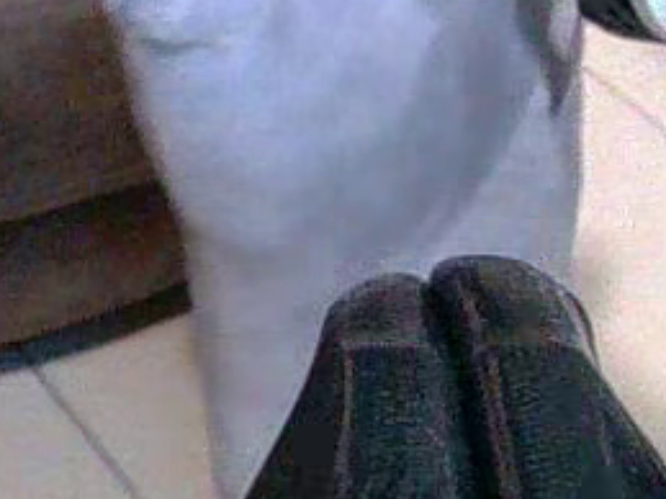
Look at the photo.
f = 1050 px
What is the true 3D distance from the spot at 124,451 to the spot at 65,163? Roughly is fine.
The real-world distance between the spot at 124,451 and the spot at 65,163 is approximately 21 cm.

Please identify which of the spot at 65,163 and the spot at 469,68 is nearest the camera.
In the comparison between the spot at 65,163 and the spot at 469,68, the closer to the camera is the spot at 469,68.

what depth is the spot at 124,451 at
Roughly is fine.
The z-distance from the camera to the spot at 124,451 is 64 cm.

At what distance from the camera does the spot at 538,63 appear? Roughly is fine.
The spot at 538,63 is at a depth of 46 cm.

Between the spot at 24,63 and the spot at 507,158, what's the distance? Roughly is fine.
As the crow flies, the spot at 24,63 to the spot at 507,158 is 22 cm.

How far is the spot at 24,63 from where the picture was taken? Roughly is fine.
Relative to the camera, the spot at 24,63 sits at a depth of 44 cm.

